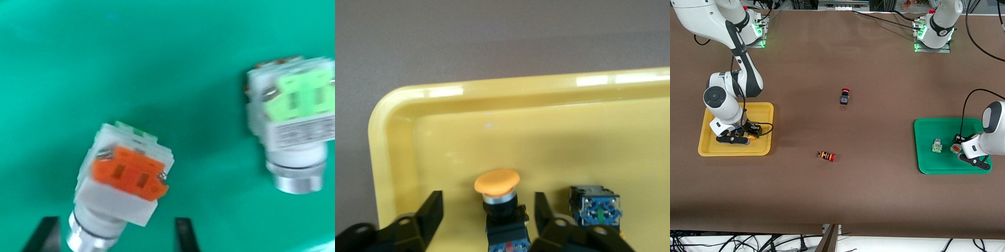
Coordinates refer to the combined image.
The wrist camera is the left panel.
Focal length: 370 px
the white green-faced button near (x=300, y=115) distance from lens (centimetres)	15.6
offset to the white orange-faced button near (x=120, y=183), gripper frame (centimetres; positive means left and down and forward)	(-0.2, -2.7, -0.6)
lateral correction for the white green-faced button near (x=300, y=115)	right
